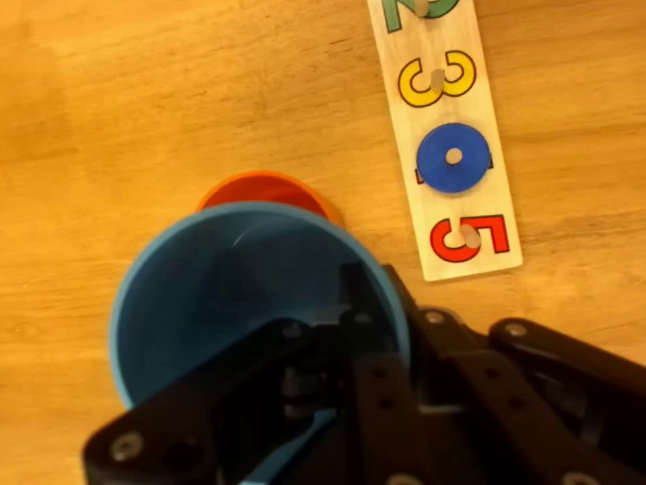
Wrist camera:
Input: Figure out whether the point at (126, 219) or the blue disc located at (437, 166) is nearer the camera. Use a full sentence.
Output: The nearer to the camera, of the blue disc located at (437, 166) and the point at (126, 219), is the blue disc located at (437, 166).
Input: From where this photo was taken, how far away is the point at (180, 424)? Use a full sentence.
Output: The range from the camera to the point at (180, 424) is 87 millimetres.
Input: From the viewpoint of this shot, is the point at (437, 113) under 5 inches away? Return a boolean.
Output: false
